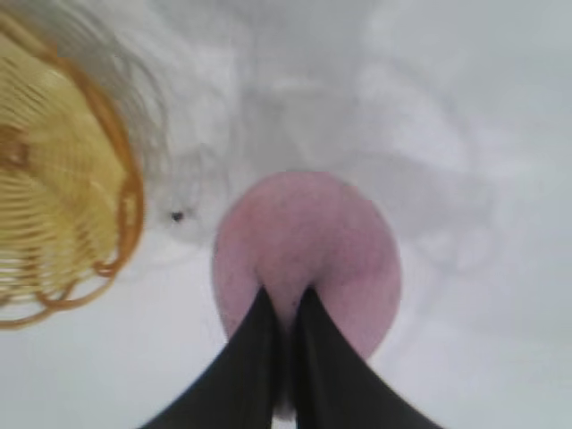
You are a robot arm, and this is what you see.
Which of the two, point (65, 101) or point (188, 404), is further from the camera?
(A) point (188, 404) (B) point (65, 101)
B
Need the closer of point (254, 346) and point (330, 141) to the camera.
(A) point (254, 346) (B) point (330, 141)
A
